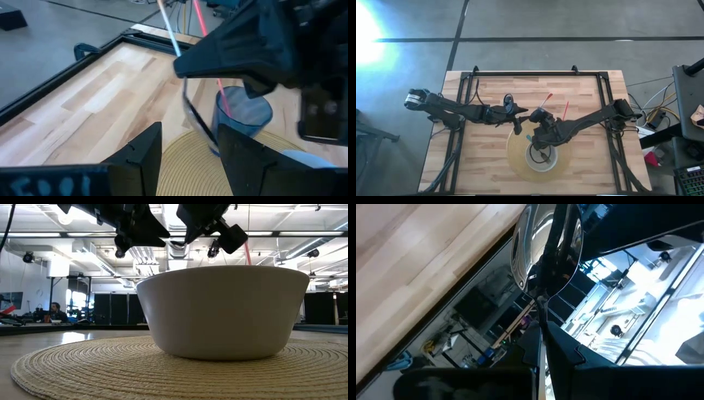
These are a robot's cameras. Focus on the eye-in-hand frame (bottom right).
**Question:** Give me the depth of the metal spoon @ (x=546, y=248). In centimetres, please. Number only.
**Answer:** 10.1

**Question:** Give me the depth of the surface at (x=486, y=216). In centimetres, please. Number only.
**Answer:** 36.1

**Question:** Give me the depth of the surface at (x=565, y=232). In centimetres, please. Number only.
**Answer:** 9.8

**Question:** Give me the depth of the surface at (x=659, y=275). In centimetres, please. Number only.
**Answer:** 392.3

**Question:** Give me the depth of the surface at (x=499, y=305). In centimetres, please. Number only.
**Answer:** 284.8

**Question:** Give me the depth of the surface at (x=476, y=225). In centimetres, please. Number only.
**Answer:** 35.7

